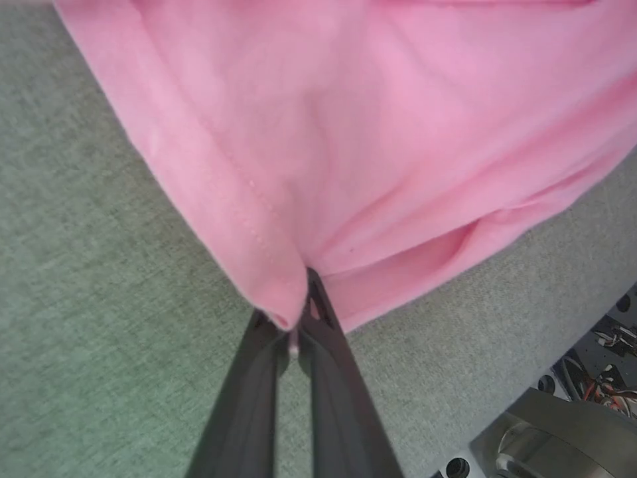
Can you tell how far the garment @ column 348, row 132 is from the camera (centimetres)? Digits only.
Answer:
10.3
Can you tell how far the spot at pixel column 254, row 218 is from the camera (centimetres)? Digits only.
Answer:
9.7
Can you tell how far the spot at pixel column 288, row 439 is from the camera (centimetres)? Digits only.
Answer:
11.6
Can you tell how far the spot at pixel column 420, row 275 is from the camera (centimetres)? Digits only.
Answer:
11.7
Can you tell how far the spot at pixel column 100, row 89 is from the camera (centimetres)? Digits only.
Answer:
8.8
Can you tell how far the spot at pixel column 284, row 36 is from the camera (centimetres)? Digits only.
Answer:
9.3
